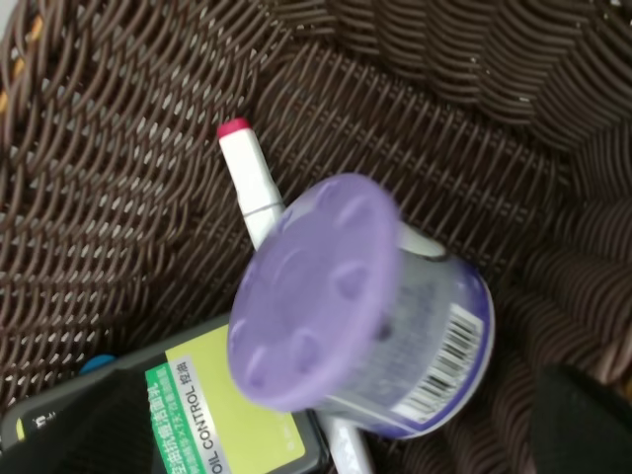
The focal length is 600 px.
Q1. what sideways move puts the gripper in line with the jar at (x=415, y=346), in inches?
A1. 0.7 inches right

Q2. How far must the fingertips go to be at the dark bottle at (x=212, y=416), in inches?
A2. 3.0 inches

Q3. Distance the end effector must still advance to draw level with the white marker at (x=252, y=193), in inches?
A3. 4.1 inches

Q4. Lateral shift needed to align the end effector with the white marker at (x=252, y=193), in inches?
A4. 1.1 inches left

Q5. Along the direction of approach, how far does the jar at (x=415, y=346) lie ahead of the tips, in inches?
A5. 0.7 inches

